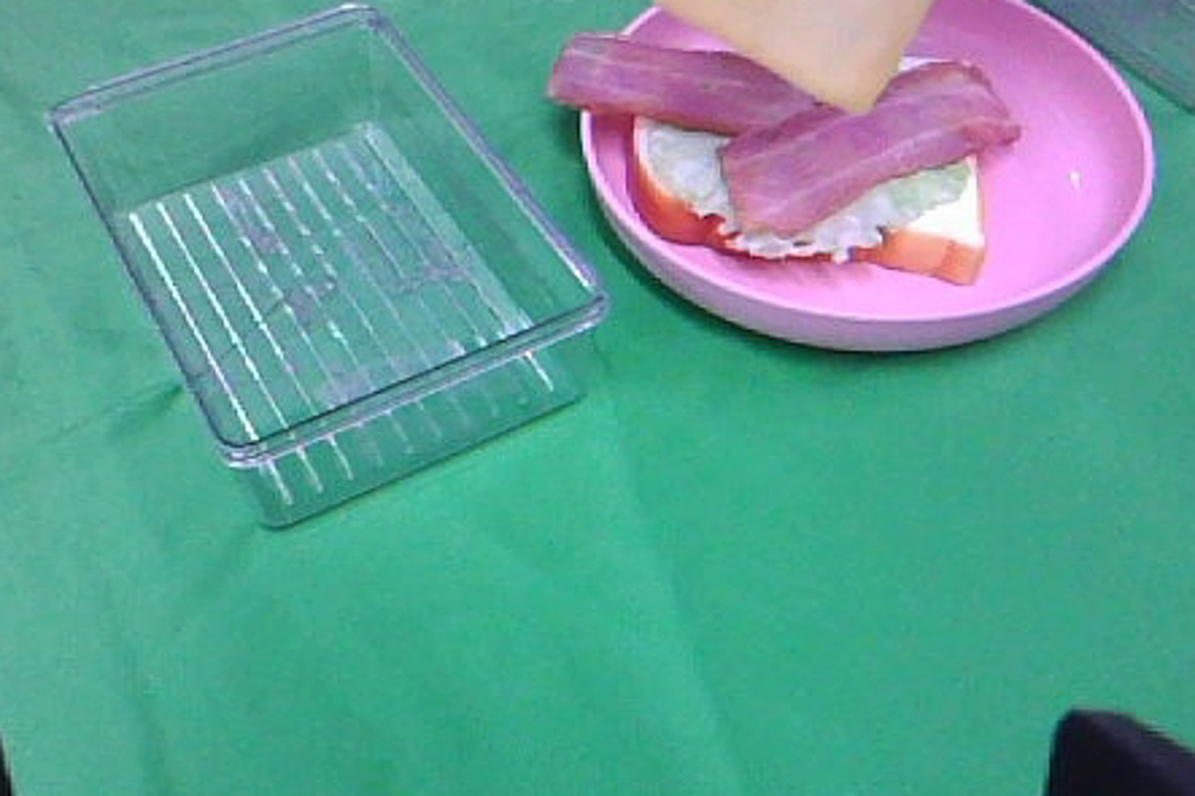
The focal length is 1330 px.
In image coordinates, is the bacon strip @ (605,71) located right or left of the plate @ (1066,192)?
A. left
B. right
A.
To put the bacon strip at the plate @ (1066,192), which way in the frame must it move? Choose up or down.
A. up
B. down
B.
